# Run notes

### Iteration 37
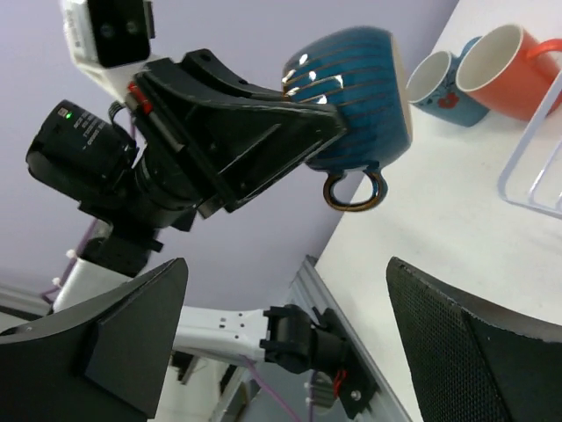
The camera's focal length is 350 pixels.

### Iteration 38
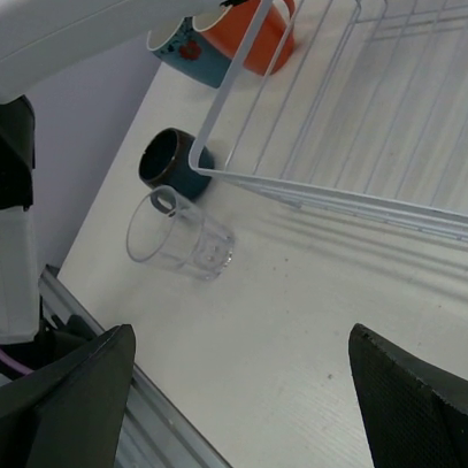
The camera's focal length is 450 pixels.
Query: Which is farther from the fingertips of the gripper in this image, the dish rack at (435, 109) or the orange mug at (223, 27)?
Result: The orange mug
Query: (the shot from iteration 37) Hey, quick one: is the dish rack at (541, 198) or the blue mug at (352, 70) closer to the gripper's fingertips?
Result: The blue mug
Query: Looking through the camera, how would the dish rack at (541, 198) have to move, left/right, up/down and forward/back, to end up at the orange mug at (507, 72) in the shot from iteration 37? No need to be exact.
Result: 2 inches left, 5 inches up, 1 inch back
